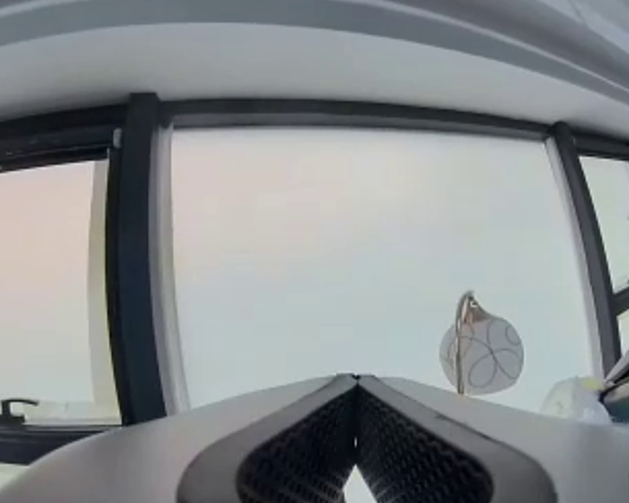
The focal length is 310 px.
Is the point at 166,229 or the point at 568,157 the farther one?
the point at 568,157

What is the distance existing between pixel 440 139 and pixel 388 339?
718 millimetres

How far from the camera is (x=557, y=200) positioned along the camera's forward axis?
1.110 meters

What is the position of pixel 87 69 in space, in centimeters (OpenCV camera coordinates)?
(-56.5, -42.6, 61.1)

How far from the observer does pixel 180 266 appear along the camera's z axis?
78.8cm

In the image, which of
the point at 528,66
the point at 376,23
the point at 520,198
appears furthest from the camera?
the point at 520,198

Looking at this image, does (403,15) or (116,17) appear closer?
(116,17)

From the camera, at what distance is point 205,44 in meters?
0.616

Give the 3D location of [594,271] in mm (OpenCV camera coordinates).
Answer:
(1201, 110, 1042)

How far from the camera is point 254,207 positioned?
0.848 metres

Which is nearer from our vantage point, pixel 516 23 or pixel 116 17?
pixel 116 17

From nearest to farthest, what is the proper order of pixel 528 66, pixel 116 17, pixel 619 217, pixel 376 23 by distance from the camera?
pixel 116 17
pixel 376 23
pixel 528 66
pixel 619 217

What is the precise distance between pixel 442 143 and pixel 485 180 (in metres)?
0.220

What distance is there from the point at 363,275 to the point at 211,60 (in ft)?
2.280

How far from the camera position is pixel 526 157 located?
1.106 m

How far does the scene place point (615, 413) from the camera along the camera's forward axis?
14.3cm

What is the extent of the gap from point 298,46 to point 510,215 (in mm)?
942

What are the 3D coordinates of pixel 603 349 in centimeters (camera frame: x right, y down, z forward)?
(125.2, 46.8, 102.2)

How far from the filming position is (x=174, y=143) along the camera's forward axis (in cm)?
83.2

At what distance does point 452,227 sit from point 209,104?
2.790 ft

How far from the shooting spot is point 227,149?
0.859 metres

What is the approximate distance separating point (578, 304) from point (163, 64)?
168.2 centimetres

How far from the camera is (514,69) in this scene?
755 mm
